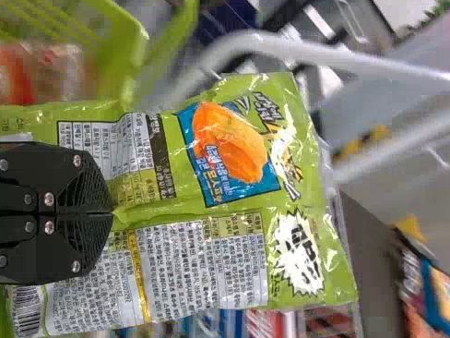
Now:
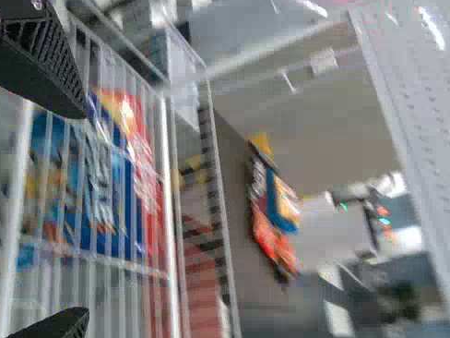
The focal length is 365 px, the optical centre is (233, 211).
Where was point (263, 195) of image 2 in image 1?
[419, 293]
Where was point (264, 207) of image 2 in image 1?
[421, 308]
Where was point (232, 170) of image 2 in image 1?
[377, 265]
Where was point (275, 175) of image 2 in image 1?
[432, 268]
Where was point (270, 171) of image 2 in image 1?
[426, 262]
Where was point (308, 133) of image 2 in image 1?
out of view
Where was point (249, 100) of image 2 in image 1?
[391, 181]
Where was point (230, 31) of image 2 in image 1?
[363, 113]
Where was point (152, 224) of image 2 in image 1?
out of view
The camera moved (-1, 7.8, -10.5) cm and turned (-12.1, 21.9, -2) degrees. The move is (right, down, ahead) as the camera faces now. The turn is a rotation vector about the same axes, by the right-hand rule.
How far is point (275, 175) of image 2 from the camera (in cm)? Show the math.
Match in image 1: (432, 268)
Lens distortion: small
Without the rotation = (432, 268) rotated by (12.1, -21.9, 2) degrees = (274, 191)
Parallax in y = 191 - 175 = 16 px
Pixels from centre = 191 - 211 = -20 px
Depth = (focal length * move down - pixels from centre * move ahead) / parallax = (365 * 7.8 - (-20) * (-10.5)) / 16 = (2847 - 210) / 16 = 2637 / 16 = 164.8 cm
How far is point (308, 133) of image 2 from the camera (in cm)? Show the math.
Match in image 1: out of view, so can't triangulate
Depth by eye ~ 178.3 cm
